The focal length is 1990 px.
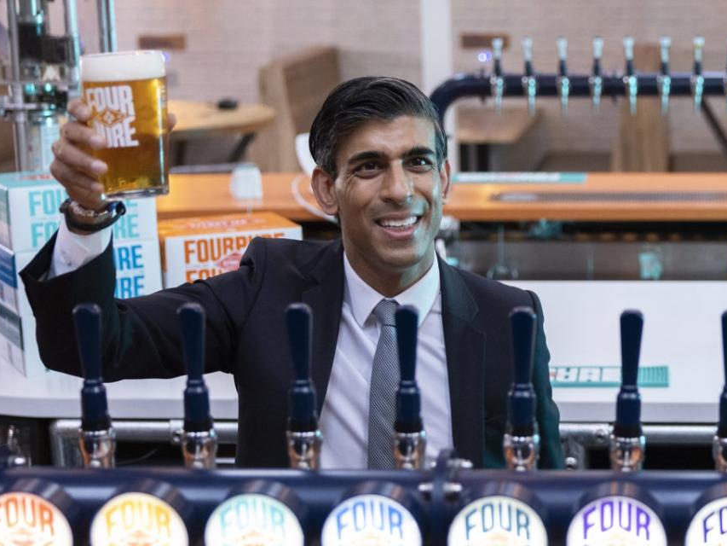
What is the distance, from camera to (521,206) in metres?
6.24

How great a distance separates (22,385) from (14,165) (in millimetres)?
8795

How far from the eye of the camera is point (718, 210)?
6.07 metres

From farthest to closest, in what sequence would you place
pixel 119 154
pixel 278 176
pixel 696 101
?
pixel 278 176, pixel 696 101, pixel 119 154

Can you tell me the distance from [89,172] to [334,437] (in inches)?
22.9

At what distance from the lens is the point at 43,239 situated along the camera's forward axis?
3.83m

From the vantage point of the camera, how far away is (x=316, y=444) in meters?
1.85

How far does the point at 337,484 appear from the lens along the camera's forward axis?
5.74 feet

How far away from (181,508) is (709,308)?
2869 mm

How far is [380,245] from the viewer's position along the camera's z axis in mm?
2624

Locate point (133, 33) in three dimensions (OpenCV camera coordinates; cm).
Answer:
(-156, -162, 1354)

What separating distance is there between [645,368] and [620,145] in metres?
7.86

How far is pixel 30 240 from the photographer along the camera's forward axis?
3830 mm

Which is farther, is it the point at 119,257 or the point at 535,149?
the point at 535,149

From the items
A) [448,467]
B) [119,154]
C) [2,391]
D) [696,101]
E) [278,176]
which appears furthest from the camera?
[278,176]

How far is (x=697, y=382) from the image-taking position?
3.67 metres

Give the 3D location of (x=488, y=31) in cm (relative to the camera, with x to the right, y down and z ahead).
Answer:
(79, -151, 1250)

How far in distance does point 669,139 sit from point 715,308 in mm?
7866

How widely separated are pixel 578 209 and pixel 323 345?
142 inches

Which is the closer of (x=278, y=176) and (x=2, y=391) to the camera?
(x=2, y=391)

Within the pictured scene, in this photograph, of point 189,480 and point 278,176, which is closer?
point 189,480

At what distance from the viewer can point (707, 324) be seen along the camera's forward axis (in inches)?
167

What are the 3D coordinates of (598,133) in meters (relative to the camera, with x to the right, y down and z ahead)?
(1.48, -0.87, 12.50)
